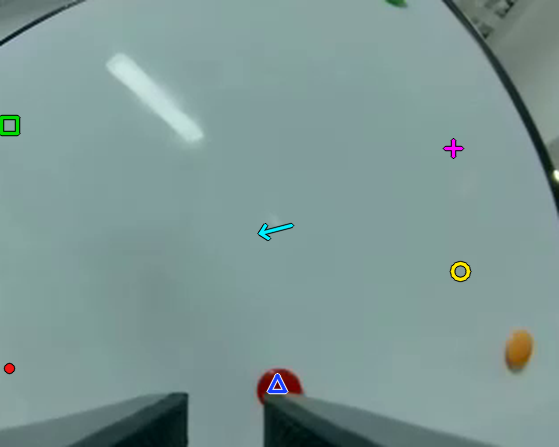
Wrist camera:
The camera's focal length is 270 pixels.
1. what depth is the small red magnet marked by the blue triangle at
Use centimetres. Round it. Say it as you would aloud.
sixteen centimetres
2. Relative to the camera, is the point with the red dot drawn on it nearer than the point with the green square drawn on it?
yes
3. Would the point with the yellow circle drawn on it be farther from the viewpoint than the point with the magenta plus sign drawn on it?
no
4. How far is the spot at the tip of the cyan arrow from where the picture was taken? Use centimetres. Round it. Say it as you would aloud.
nineteen centimetres
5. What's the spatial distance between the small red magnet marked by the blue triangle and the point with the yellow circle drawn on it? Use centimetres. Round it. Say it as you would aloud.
sixteen centimetres
